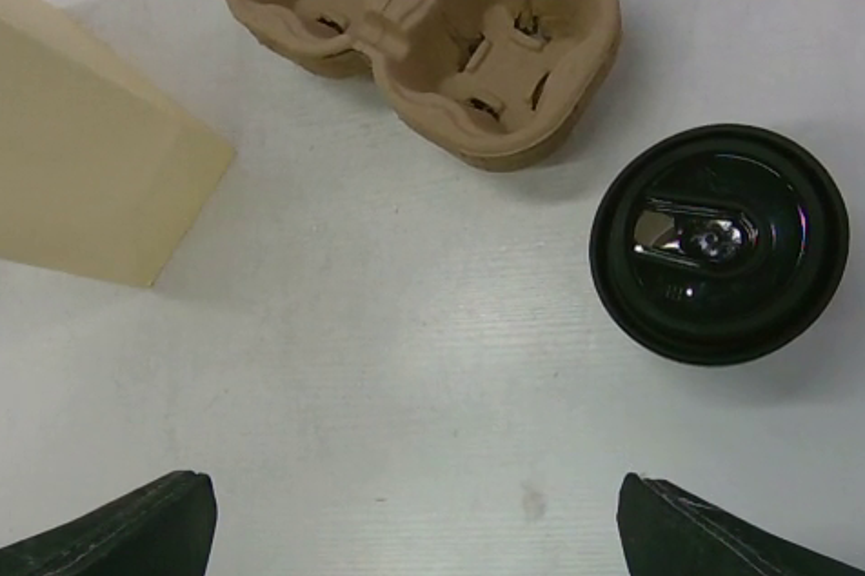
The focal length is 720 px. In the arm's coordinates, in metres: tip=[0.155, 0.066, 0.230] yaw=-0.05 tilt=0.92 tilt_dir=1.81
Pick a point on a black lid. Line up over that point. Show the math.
Black lid: at (720, 231)
Going straight down, the gripper lands at: (566, 386)
Error right in the picture: about 0.068 m
Error up in the picture: about 0.060 m
Picture right, in the arm's axes = (cos(yaw), sin(yaw)) = (cos(-0.05), sin(-0.05)) = (0.999, -0.050)
Picture up, in the arm's axes = (-sin(yaw), cos(yaw)) = (0.050, 0.999)
Move = error right * picture right + error up * picture up = 0.068 * (0.999, -0.050) + 0.060 * (0.050, 0.999) = (0.071, 0.057) m
New position = tip + move = (0.155, 0.066) + (0.071, 0.057) = (0.226, 0.123) m
Length of the move = sqrt(0.071^2 + 0.057^2) = 0.091 m
Already lined up (within 0.02 m)? 0.091 >= 0.02, so no
